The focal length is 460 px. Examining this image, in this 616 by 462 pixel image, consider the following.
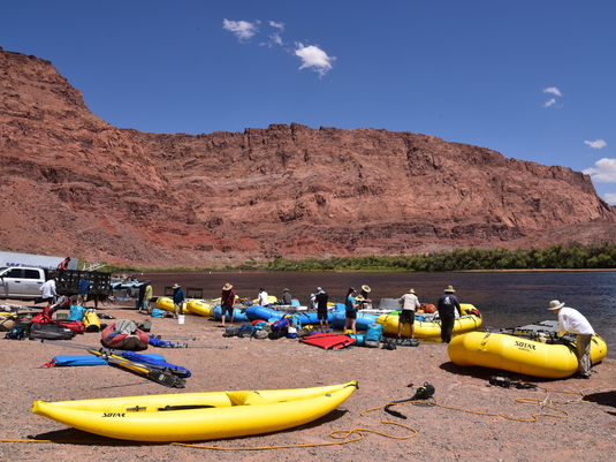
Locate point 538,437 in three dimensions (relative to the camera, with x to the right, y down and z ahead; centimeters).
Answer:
(311, 279, 618)

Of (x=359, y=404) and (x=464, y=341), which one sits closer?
(x=359, y=404)

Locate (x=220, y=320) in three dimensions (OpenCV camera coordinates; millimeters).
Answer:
(-3726, 3831, 19529)

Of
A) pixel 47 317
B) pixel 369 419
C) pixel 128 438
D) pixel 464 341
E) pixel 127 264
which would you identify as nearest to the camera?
pixel 128 438

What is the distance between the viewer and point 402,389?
8227 mm

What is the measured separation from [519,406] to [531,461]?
2263 mm

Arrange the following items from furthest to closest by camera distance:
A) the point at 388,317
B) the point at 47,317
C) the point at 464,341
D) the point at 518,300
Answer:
1. the point at 518,300
2. the point at 388,317
3. the point at 47,317
4. the point at 464,341

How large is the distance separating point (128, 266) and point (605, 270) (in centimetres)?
7980

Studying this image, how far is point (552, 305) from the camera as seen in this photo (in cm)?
943

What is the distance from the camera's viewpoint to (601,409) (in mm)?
7418

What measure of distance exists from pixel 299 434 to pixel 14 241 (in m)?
65.7

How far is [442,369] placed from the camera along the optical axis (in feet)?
33.2

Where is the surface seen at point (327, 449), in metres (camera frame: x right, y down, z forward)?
(0.24, 2.65, 5.55)

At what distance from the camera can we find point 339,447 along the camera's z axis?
18.4ft

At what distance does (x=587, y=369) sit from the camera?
30.8ft

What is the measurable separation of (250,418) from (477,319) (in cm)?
1330

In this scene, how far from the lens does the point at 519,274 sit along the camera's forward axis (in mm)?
70498

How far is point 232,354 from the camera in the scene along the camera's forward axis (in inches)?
444

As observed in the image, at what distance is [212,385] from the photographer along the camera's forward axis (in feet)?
26.6

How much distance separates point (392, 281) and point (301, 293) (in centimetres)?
2067

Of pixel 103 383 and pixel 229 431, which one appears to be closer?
pixel 229 431

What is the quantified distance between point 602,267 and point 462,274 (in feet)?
90.8

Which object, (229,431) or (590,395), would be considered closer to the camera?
(229,431)
